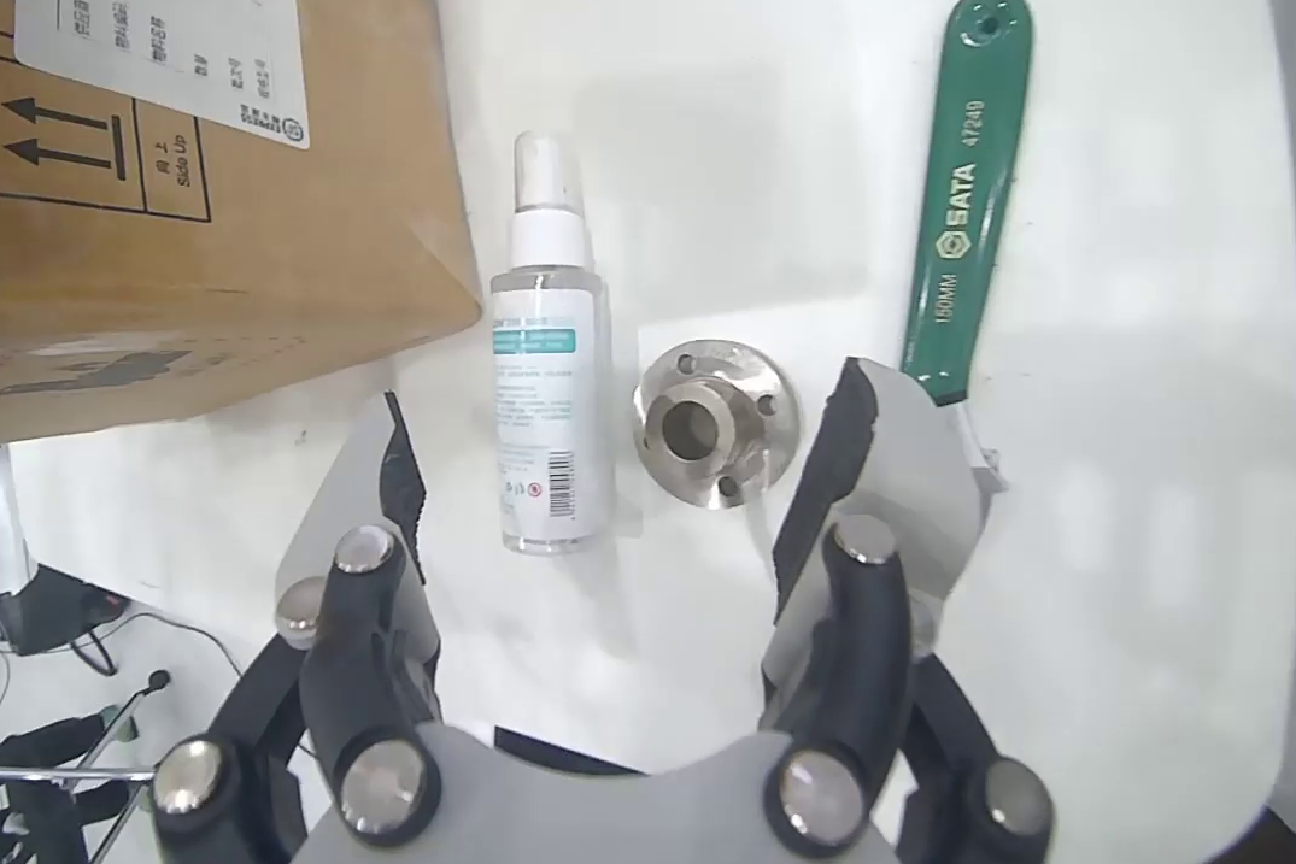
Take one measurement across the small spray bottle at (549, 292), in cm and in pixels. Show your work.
True size ≈ 14.6 cm
Opposite edges: (545, 136), (558, 550)
Size in pixels = √((558 − 545)² + (550 − 136)²) = 414 px
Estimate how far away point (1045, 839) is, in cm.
6.1
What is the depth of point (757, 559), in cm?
19.1
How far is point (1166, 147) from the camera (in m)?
0.127
